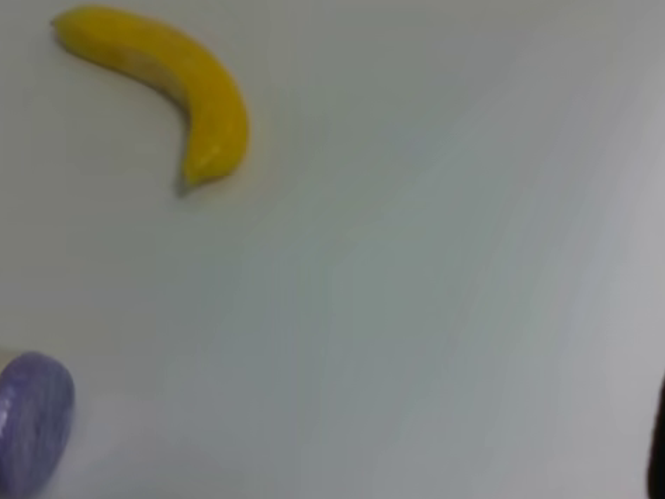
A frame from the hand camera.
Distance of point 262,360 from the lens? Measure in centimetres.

About 42.5 centimetres.

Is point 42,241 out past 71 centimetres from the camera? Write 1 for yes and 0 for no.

0

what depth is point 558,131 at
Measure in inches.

Its depth is about 19.8 inches.

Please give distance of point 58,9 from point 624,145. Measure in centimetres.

Somewhere around 37.7 centimetres.

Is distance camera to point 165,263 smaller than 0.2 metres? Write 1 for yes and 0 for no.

0

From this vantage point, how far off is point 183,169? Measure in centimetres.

47.6 centimetres or so.

